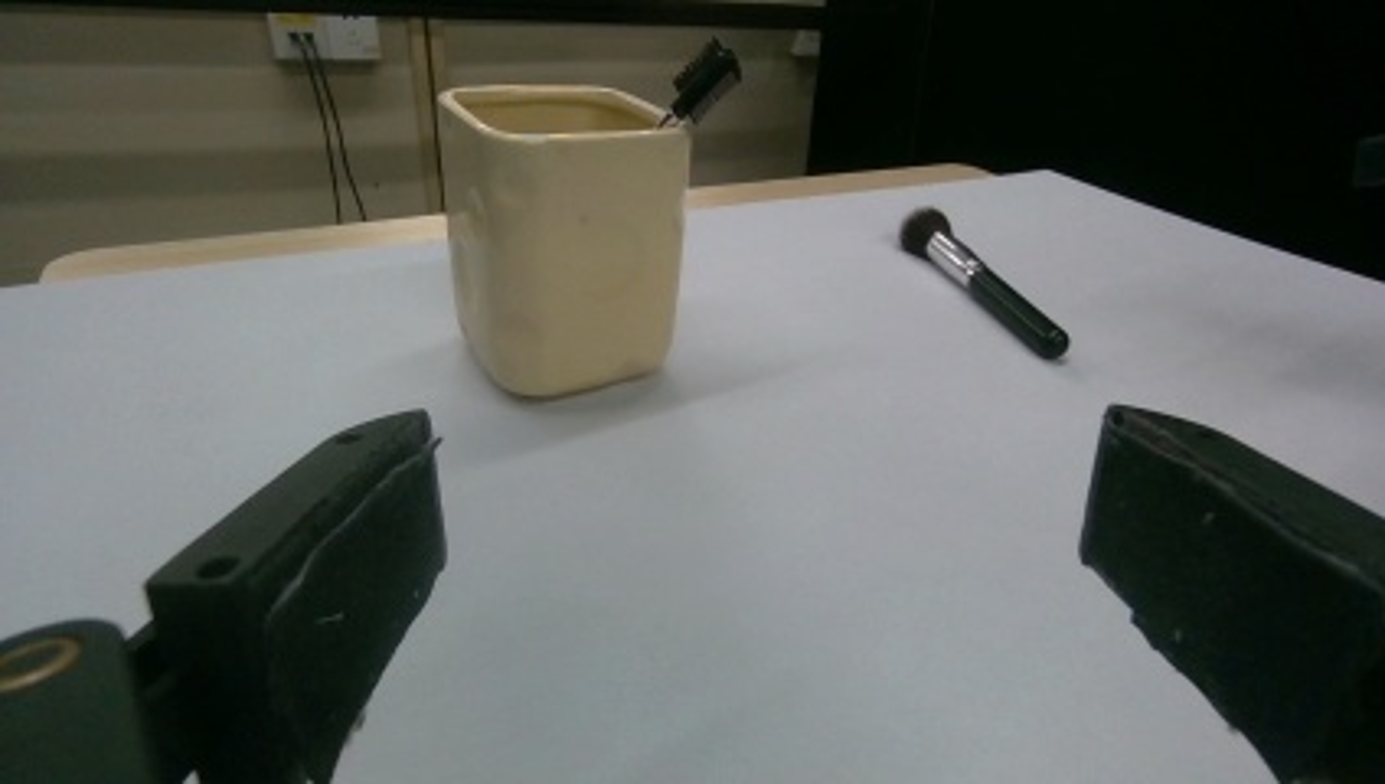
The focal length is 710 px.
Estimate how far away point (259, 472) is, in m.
0.24
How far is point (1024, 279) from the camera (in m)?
0.46
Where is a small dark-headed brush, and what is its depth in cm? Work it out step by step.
Location: (700, 80)
Edges: (660, 124), (734, 51)
Size in the image = sqrt((734 - 660)^2 + (124 - 51)^2) = 104 px
Real size: about 3.7 cm
Distance from the camera = focal length * real size / size in the image = 710 * 3.7 / 104 = 25.3 cm
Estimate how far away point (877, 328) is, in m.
0.38
